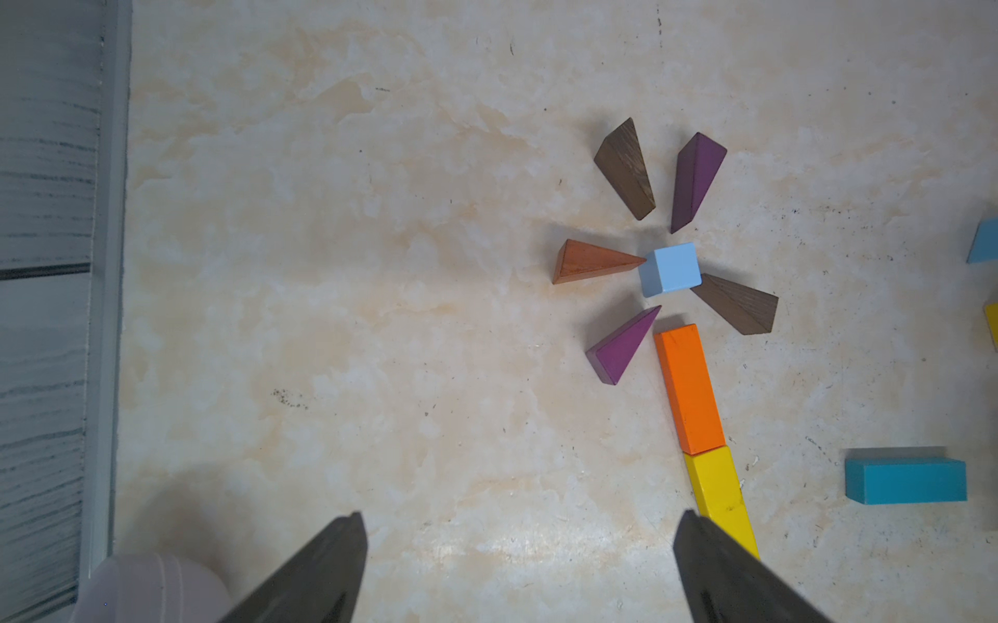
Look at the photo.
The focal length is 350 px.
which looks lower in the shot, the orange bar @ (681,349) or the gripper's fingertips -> the gripper's fingertips
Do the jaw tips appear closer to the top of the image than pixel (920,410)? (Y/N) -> N
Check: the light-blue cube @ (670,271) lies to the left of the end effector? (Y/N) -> N
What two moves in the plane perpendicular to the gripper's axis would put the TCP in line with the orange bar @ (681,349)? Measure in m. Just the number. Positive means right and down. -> (0.127, 0.041)
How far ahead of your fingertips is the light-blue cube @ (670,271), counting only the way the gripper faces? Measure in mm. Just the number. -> 175
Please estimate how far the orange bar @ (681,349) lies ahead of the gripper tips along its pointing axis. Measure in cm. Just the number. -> 16.4
